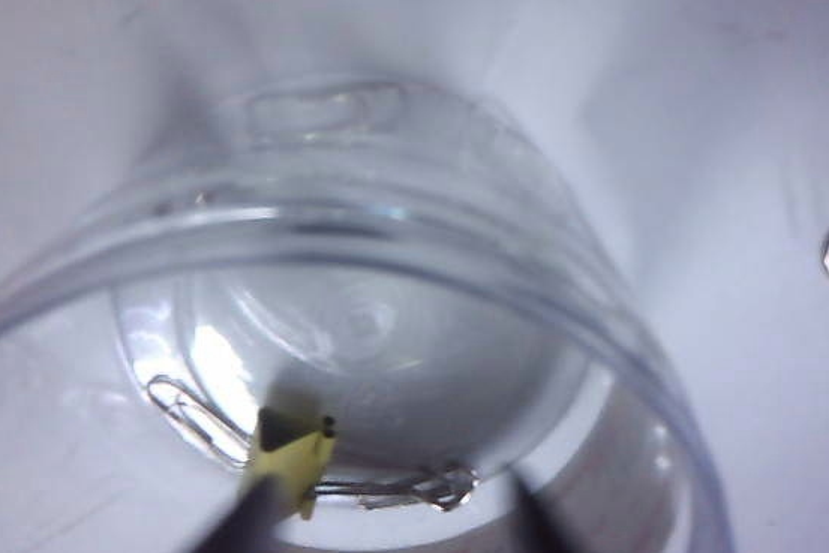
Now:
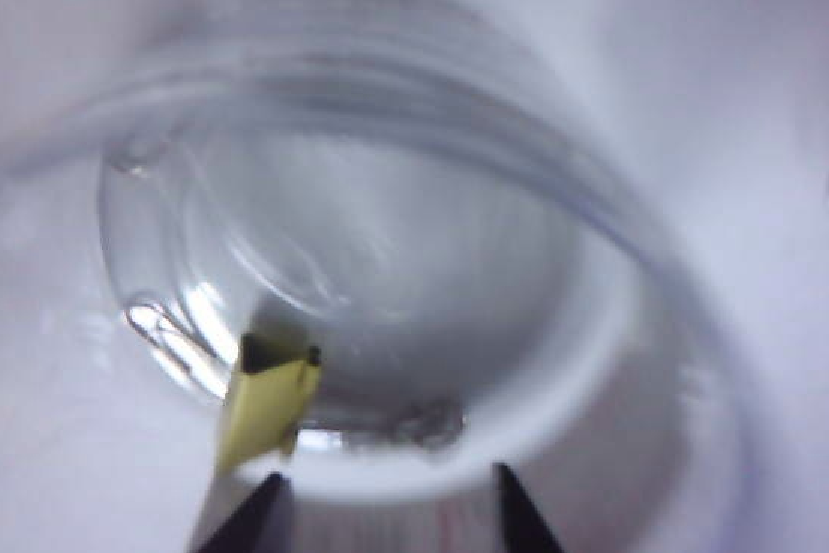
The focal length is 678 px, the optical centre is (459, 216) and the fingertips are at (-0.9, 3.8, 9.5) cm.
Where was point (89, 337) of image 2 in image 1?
[112, 414]
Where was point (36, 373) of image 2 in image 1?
[63, 449]
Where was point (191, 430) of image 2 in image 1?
[214, 496]
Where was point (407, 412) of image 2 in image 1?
[420, 475]
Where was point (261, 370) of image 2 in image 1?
[279, 447]
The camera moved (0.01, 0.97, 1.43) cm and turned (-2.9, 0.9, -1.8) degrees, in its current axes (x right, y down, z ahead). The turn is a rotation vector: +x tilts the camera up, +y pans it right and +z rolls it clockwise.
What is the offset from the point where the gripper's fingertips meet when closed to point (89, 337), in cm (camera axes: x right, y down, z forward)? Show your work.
In image 1: (112, 414)
Lens distortion: small
With the camera's turn undone = (112, 414) rotated by (2.9, -0.9, 1.8) degrees = (98, 368)
Disparity in y = 368 − 337 = 31 px
Pixels from centre = 368 − 216 = 152 px
Depth = (focal length × move down − pixels from centre × move ahead) ÷ disparity = (678 × 0.97 − 152 × 1.43) ÷ 31 = (657.66 − 217.36) ÷ 31 = 440.3 ÷ 31 = 14.2 cm
Right of the camera = (x − centre x) × depth ÷ focal length = (89 − 459) × 14.2 ÷ 678 = -7.7 cm
Down from the camera = (y − centre y) × depth ÷ focal length = (337 − 216) × 14.2 ÷ 678 = 2.5 cm
From the fingertips = (right, down, depth) − fingertips = (-7.7, 2.5, 14.2) − (-0.9, 3.8, 9.5) = (-6.8, -1.3, 4.7) cm
Would closing now pinch that exact spot? no
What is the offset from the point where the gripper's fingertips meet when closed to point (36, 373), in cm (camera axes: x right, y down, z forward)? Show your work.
In image 1: (63, 449)
Lens distortion: small
With the camera's turn undone = (63, 449) rotated by (2.9, -0.9, 1.8) degrees = (48, 401)
Disparity in y = 401 − 373 = 28 px
Pixels from centre = 401 − 216 = 185 px
Depth = (focal length × move down − pixels from centre × move ahead) ÷ disparity = (678 × 0.97 − 185 × 1.43) ÷ 28 = (657.66 − 264.55) ÷ 28 = 393.11 ÷ 28 = 14.0 cm
Right of the camera = (x − centre x) × depth ÷ focal length = (36 − 459) × 14.0 ÷ 678 = -8.7 cm
Down from the camera = (y − centre y) × depth ÷ focal length = (373 − 216) × 14.0 ÷ 678 = 3.2 cm
From the fingertips = (right, down, depth) − fingertips = (-8.7, 3.2, 14.0) − (-0.9, 3.8, 9.5) = (-7.8, -0.6, 4.5) cm
Would closing now pinch that exact spot? no
